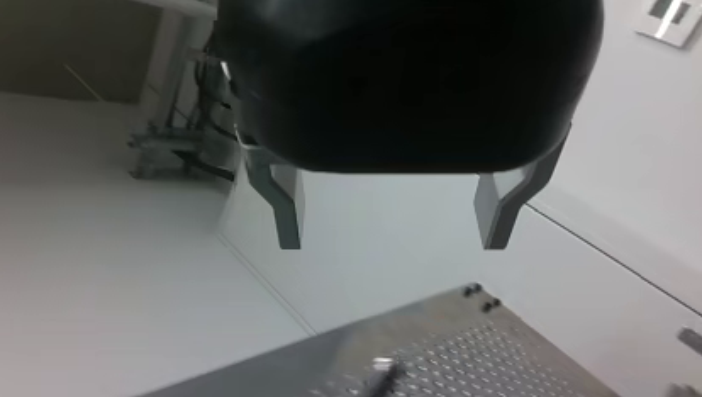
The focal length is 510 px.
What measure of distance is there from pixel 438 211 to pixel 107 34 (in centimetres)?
180.5

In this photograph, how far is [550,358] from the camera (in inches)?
23.30

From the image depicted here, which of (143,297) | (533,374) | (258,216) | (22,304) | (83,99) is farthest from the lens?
(83,99)

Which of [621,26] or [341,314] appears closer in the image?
[621,26]

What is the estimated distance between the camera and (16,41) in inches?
80.30

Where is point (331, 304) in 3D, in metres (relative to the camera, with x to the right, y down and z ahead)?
(-0.056, 0.303, 1.462)

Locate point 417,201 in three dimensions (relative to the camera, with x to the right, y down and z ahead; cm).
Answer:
(16.6, 0.6, 127.1)

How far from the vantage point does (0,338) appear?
1110 millimetres

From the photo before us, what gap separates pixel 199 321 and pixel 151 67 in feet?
5.08

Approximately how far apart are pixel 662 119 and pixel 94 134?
1963 millimetres

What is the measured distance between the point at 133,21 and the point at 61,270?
4.572ft

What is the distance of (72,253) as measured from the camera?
1429mm

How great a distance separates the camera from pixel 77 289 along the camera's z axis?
132.3 centimetres

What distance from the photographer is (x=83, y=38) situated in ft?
7.28

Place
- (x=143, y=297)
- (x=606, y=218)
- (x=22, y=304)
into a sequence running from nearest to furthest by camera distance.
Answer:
(x=606, y=218), (x=22, y=304), (x=143, y=297)

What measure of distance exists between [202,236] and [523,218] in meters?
1.09

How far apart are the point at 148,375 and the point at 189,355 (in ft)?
0.38

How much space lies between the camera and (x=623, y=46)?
1.05 metres

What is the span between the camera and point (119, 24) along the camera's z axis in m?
2.29

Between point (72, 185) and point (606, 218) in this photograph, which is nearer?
point (606, 218)

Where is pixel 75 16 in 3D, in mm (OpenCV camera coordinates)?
(-1129, -747, 2149)

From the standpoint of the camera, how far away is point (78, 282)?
134.4 centimetres

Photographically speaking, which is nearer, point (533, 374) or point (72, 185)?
point (533, 374)
